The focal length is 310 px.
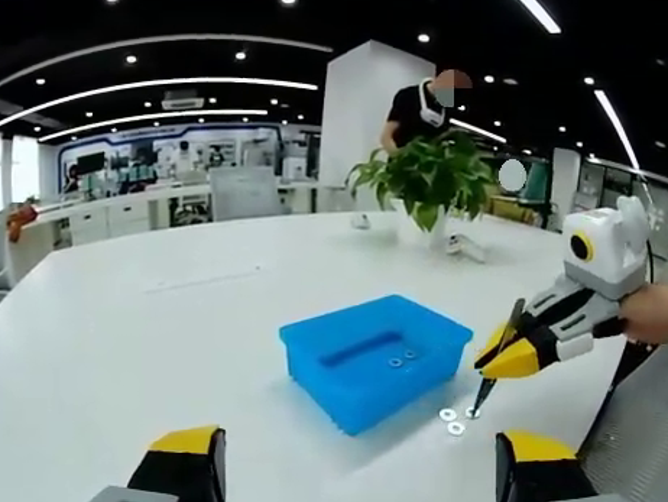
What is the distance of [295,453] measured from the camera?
0.655 feet

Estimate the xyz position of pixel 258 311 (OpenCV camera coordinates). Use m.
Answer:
(-0.112, 0.087, 0.431)

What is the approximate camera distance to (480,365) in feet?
0.72

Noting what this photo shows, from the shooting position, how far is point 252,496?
6.15 inches

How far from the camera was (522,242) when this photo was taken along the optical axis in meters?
1.04

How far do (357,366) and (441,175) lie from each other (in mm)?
539

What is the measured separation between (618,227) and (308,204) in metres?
3.75

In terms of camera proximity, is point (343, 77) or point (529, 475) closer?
point (529, 475)

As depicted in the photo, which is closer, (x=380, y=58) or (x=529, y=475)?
(x=529, y=475)

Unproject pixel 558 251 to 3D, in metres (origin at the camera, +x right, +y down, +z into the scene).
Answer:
(0.874, -0.025, 0.963)

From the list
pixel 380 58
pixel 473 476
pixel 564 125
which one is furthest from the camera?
pixel 564 125

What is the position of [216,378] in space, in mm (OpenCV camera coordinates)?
(-126, 128, 282)

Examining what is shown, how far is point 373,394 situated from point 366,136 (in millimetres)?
2954

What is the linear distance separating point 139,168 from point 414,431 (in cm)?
519.1

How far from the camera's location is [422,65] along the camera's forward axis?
2932 mm

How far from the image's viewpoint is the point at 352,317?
0.33 m

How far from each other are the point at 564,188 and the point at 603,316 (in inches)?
224.74

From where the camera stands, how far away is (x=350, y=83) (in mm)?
2997

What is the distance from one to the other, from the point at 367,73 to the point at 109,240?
2806 millimetres

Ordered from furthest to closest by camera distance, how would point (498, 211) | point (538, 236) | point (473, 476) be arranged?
point (498, 211), point (538, 236), point (473, 476)

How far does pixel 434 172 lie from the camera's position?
66.8 cm

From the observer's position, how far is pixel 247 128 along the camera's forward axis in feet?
15.94

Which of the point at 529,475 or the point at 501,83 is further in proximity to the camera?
the point at 501,83
